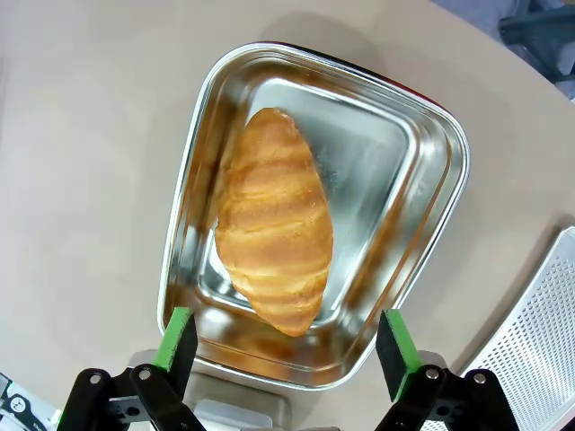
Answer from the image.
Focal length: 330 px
Tell which is farther away: the bread seen at [274, 259] or the surface at [545, 256].
It would be the surface at [545, 256].
Would you say the open steel container seen at [422, 171] lies more than 20 centimeters from where the camera is?
No.
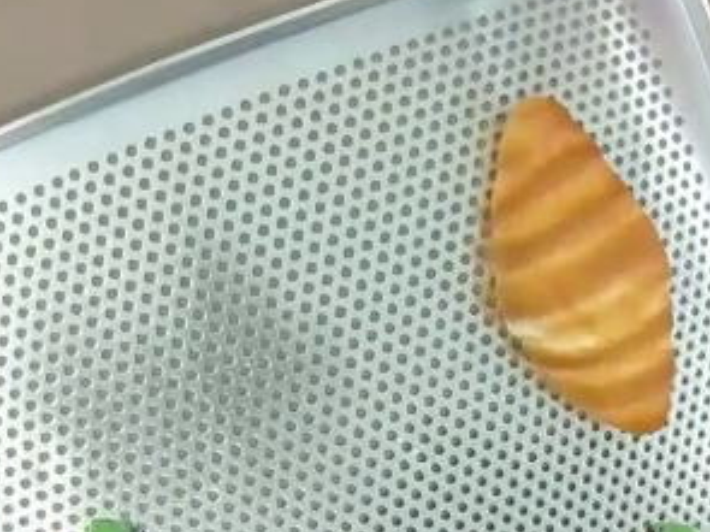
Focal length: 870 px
Would you say the bread seen at [578, 297] lies more than 21 centimeters from where the camera is?
Yes.
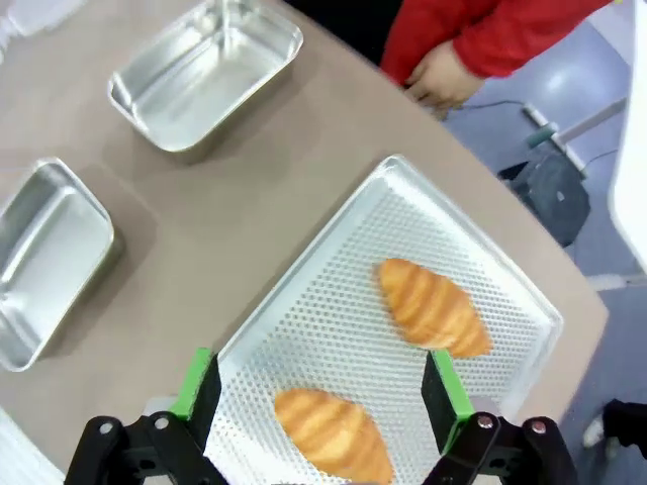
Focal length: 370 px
Would you say the perforated metal tray seen at [304, 304] lies more than 80 centimeters from where the camera is?
No.
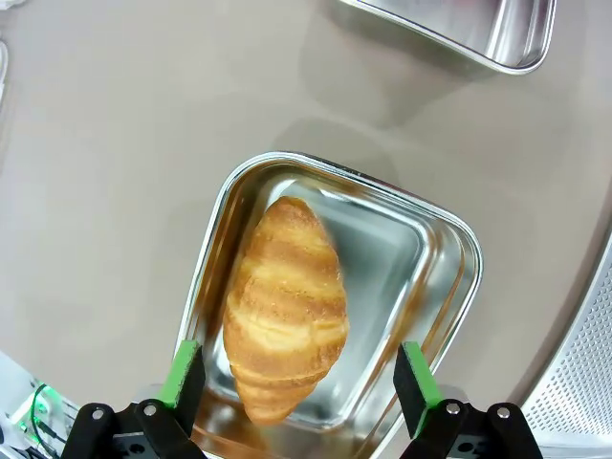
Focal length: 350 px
Would you say the bread seen at [286, 306] lies more than 10 centimeters from where the camera is?
Yes.
